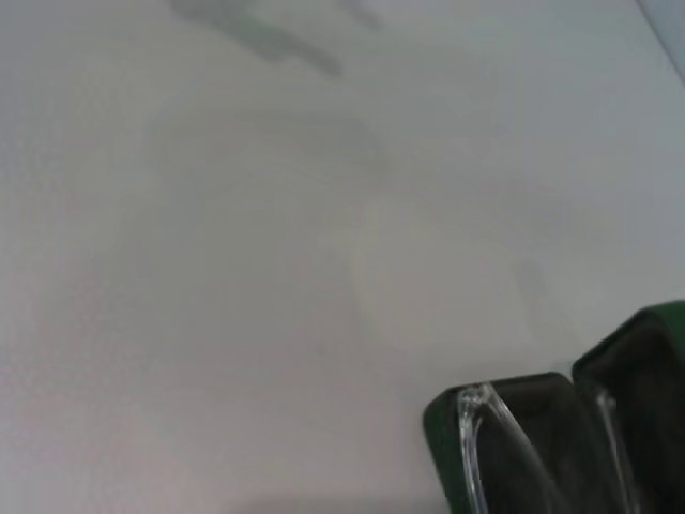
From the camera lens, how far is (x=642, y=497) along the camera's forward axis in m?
0.219

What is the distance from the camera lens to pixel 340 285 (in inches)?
9.90

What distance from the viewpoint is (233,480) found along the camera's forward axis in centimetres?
19.5

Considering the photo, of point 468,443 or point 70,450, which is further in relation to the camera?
point 468,443

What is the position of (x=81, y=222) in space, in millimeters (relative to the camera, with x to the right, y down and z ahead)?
(-90, -12, 220)

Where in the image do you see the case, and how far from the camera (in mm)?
[546,412], 234 mm

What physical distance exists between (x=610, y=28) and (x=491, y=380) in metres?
0.351

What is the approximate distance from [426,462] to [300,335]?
0.062 meters

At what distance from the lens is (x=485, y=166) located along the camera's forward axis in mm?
334

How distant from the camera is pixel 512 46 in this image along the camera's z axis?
1.362 feet

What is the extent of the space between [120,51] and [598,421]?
0.236 meters

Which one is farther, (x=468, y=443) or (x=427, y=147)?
(x=427, y=147)

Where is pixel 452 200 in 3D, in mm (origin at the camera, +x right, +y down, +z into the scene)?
(49, -27, 308)

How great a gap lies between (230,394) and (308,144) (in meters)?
0.124

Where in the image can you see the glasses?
(476,429)

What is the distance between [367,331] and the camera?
24.5cm

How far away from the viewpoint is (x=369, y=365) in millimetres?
237

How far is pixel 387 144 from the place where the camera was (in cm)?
31.0

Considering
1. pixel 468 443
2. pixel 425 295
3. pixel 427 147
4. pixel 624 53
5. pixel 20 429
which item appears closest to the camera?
pixel 20 429
